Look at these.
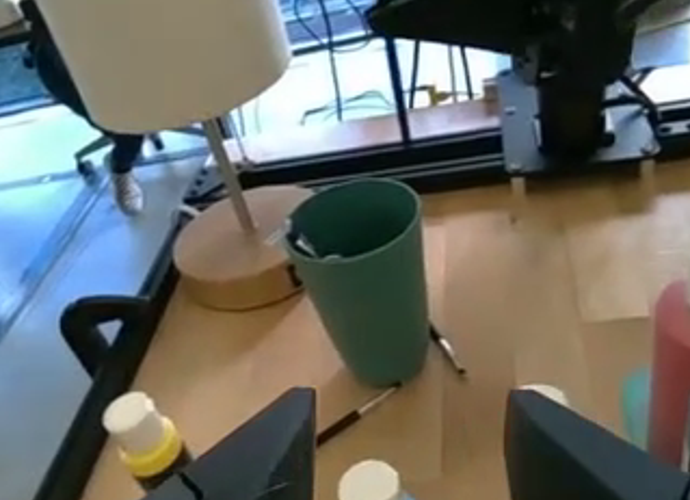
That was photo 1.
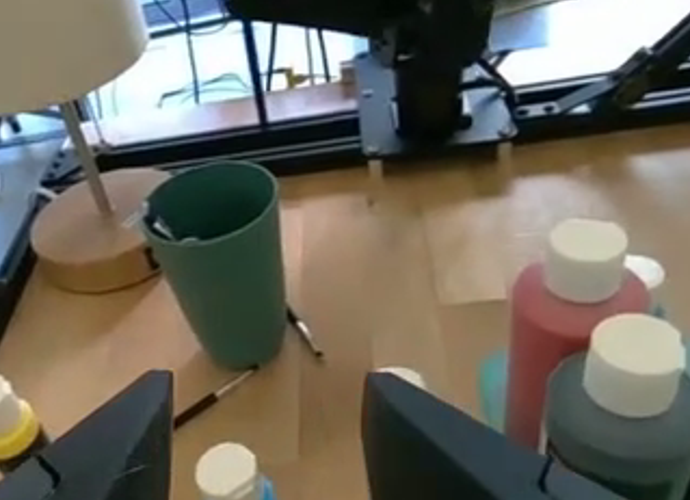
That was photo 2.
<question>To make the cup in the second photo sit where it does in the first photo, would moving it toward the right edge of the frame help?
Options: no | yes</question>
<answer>yes</answer>
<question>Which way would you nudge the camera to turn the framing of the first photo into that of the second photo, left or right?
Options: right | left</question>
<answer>right</answer>
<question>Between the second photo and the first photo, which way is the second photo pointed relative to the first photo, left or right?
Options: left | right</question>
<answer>right</answer>
